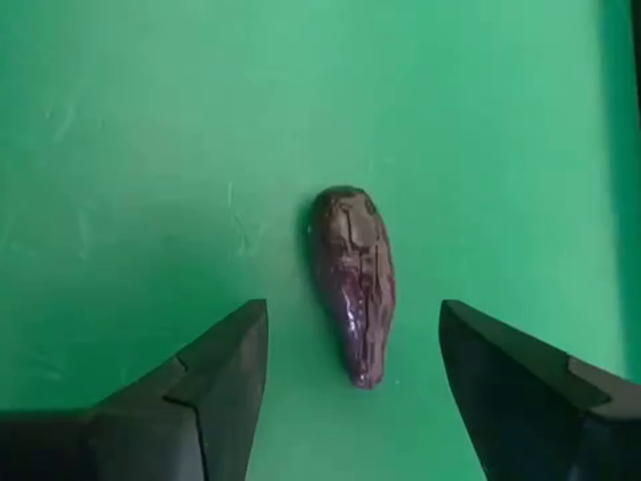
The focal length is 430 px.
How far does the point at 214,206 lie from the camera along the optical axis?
4.88 inches

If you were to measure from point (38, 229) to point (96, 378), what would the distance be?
0.138ft

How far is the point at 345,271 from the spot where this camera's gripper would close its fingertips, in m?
0.013

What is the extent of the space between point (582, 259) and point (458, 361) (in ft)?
0.328

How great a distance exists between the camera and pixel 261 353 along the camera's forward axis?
100 millimetres

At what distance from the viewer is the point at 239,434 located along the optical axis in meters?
0.083

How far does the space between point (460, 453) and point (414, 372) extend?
33mm

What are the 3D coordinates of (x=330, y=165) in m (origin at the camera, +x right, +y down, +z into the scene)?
(0.003, -0.023, 0.135)

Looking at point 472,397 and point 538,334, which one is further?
point 538,334

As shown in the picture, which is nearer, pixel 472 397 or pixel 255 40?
pixel 472 397

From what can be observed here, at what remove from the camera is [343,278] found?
0.117 meters

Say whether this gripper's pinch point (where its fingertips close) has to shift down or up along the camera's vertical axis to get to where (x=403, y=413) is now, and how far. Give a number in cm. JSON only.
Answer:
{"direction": "down", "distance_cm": 3.6}

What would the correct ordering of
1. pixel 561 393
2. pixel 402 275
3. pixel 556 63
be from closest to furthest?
pixel 561 393, pixel 402 275, pixel 556 63

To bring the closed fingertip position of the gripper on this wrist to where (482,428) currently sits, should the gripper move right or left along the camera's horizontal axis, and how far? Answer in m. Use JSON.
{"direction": "right", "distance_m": 0.023}

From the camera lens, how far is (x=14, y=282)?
0.355 ft

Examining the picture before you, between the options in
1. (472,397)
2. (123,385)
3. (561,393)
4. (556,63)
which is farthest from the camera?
(556,63)

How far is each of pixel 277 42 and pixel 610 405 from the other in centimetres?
12.2

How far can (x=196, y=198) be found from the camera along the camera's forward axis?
0.123 m

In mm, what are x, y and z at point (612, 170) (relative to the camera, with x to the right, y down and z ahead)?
(113, -27, 169)

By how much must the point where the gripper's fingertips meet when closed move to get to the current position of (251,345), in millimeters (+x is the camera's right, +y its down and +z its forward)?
(-22, 2, -21)

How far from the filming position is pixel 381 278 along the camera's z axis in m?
0.119

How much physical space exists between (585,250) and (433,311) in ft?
0.224

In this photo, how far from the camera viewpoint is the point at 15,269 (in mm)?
108

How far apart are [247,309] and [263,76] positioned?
0.237 ft

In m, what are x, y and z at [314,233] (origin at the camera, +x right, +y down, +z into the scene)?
(-0.002, -0.002, 0.122)

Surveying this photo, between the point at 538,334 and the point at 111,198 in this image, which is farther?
the point at 538,334

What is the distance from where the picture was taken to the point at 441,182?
0.480 ft
